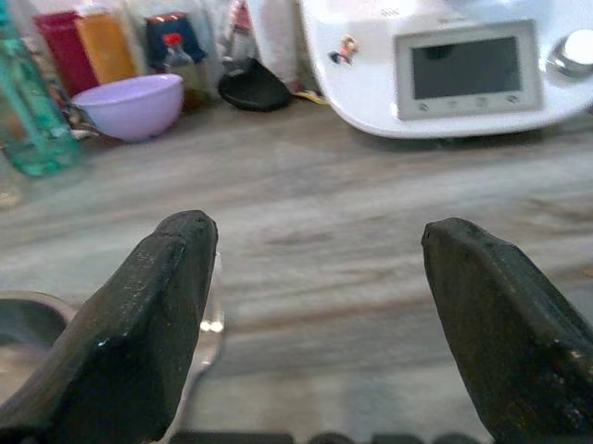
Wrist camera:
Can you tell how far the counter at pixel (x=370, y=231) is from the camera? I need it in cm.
25.8 centimeters
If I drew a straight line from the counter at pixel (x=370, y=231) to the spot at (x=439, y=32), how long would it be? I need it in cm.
21.7 centimeters
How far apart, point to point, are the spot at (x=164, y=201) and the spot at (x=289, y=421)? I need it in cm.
24.4 centimeters
